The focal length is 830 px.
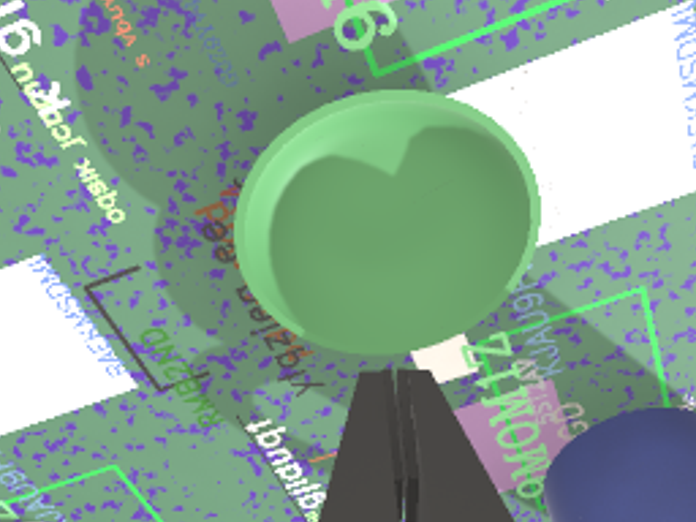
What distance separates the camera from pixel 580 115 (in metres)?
0.246

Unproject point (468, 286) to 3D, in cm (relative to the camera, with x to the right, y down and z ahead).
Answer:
(3.8, 0.8, 25.9)

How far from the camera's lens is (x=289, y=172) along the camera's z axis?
9.46 inches

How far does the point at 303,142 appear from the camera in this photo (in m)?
0.232

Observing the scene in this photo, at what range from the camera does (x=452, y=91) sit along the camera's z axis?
23.9 centimetres

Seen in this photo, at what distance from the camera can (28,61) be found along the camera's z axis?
225 millimetres

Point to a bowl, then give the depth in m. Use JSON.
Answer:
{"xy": [387, 221], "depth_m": 0.257}

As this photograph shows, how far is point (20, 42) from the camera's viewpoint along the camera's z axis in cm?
22.3

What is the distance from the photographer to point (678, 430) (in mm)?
306

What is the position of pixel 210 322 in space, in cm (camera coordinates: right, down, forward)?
(-4.6, 2.1, 27.8)

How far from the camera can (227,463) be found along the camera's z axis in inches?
12.44
